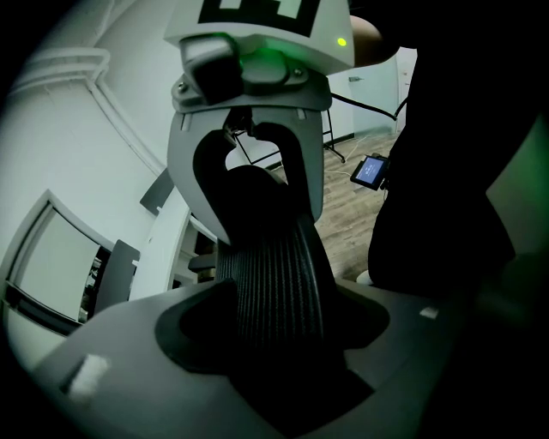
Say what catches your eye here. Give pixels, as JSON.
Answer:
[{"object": "black ribbed-mesh office chair", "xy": [273, 284]}]

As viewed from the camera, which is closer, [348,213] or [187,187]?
[187,187]

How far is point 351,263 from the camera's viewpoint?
1005mm

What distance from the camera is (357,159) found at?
5.062 ft

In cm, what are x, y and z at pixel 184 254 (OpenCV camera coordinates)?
(-108.4, 45.1, 136.8)

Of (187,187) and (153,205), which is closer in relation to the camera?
(187,187)

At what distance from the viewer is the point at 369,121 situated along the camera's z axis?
1.534m

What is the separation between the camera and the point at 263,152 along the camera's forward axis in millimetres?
1929

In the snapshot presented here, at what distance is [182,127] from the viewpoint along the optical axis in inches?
2.62

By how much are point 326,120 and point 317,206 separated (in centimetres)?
221.9

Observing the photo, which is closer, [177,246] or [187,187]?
[187,187]

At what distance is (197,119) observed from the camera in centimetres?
6.6

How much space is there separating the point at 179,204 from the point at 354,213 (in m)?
1.751

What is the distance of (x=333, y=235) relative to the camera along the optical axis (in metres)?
1.202

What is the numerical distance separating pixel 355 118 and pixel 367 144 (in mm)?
460

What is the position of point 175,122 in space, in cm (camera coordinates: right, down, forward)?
(-6.9, -6.7, 6.5)

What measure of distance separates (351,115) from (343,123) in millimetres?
195

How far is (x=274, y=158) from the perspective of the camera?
2.022m
